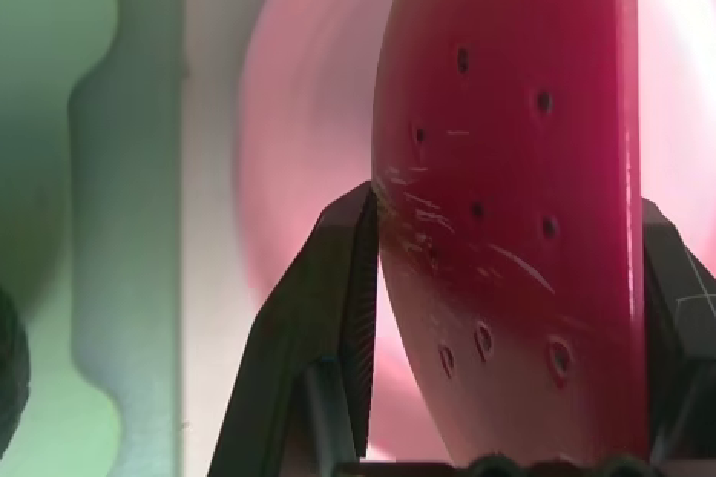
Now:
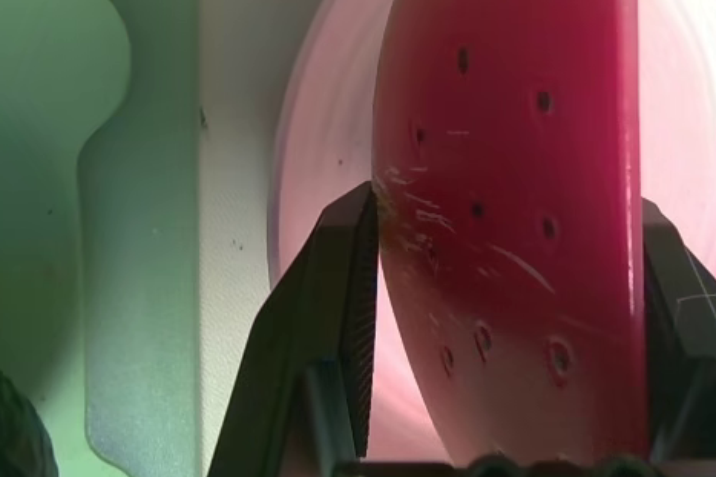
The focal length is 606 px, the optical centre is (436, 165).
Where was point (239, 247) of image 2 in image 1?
[215, 190]
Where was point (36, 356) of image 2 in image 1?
[26, 276]
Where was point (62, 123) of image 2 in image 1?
[54, 65]
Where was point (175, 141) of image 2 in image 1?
[156, 88]
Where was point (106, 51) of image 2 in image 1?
[95, 3]
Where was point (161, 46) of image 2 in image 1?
[145, 1]
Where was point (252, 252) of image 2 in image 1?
[227, 195]
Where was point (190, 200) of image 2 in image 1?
[170, 142]
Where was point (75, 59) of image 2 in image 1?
[67, 8]
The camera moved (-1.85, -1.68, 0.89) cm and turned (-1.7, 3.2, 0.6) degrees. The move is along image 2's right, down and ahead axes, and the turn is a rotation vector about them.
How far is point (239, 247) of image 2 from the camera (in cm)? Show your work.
Same point in image 1: (215, 190)
Lens distortion: small
Corrected for the turn = (215, 190) rotated by (1.7, -3.2, -0.6) degrees = (176, 175)
Parallax in y = 175 - 247 = -72 px
Pixels from centre = 175 - 165 = 10 px
Depth = (focal length * move down - pixels from centre * move ahead) / parallax = (606 * (-1.68) - 10 * 0.89) / (-72) = (-1018.08 - 8.9) / (-72) = -1026.98 / (-72) = 14.3 cm
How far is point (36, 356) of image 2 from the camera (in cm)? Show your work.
Same point in image 1: (26, 276)
Lens distortion: small
Corrected for the turn = (26, 276) rotated by (1.7, -3.2, -0.6) degrees = (-22, 266)
Parallax in y = 266 - 356 = -90 px
Pixels from centre = 266 - 165 = 101 px
Depth = (focal length * move down - pixels from centre * move ahead) / parallax = (606 * (-1.68) - 101 * 0.89) / (-90) = (-1018.08 - 89.89) / (-90) = -1107.97 / (-90) = 12.3 cm
